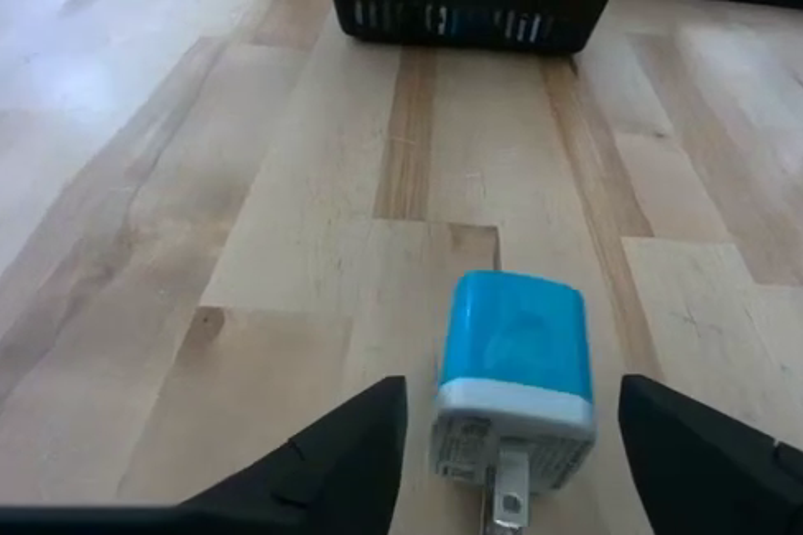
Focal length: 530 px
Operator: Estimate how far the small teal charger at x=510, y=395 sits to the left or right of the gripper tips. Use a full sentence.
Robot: Laterally, the small teal charger at x=510, y=395 lies away from the gripper tips by 0.002 m left.
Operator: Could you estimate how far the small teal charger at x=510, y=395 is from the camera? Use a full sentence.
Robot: By my estimate, the small teal charger at x=510, y=395 is 0.101 m from the camera.
